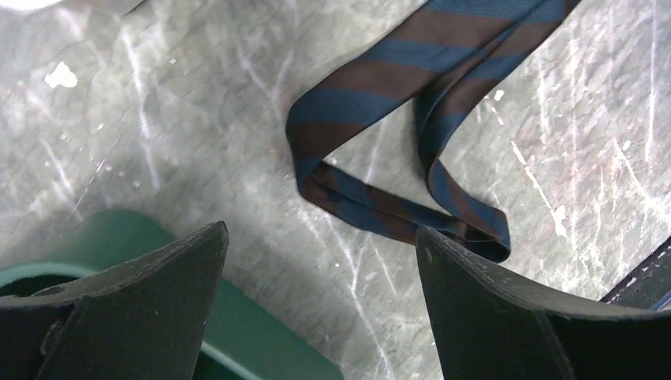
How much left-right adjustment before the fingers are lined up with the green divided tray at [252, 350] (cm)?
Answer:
left: 3.9
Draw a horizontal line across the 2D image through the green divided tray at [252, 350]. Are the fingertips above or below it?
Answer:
above
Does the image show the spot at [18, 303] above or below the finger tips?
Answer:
below
